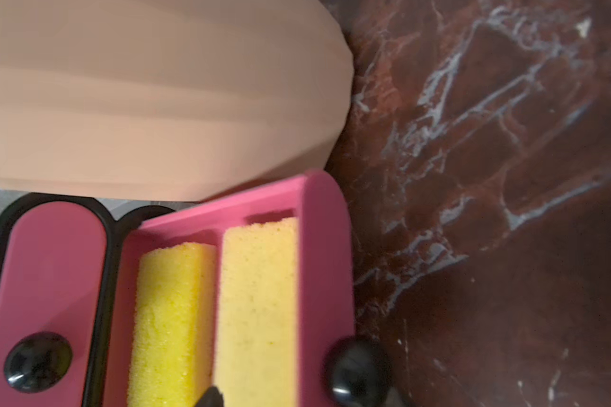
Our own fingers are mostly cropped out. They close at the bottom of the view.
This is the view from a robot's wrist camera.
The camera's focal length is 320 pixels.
- Would you need to slide right to line up with the bright yellow sponge at (170,334)?
- no
- Looking at the image, does the pale yellow sponge at (256,349) sit to the right of the end effector?
- no
- Tell me whether the jaws would still fall short of the bright yellow sponge at (170,334) once pushed 4.8 cm along their axis.
- yes
- Approach-axis distance from fingertips to the pale yellow sponge at (256,349), please.
- 4.4 cm
